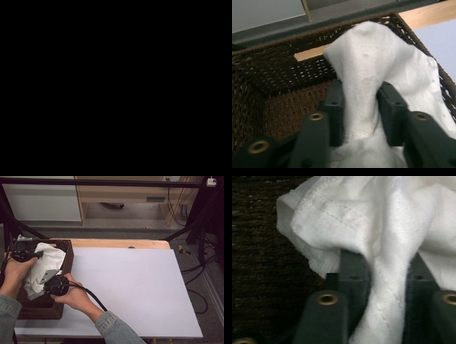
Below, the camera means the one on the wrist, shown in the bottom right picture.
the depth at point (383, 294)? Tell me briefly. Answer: Roughly 0.082 m.
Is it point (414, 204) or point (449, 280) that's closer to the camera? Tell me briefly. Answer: Going with point (414, 204).
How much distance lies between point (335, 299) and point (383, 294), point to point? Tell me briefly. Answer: 0.018 m
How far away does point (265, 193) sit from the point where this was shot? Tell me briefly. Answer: 0.285 m or so.
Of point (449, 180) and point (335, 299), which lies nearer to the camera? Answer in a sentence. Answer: It looks like point (335, 299) is nearer.
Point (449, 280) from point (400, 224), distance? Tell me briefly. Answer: About 0.042 m, straight-line.
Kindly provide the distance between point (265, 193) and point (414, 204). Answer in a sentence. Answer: That's roughly 0.237 m.
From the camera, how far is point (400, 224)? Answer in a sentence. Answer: It's about 0.085 m away.
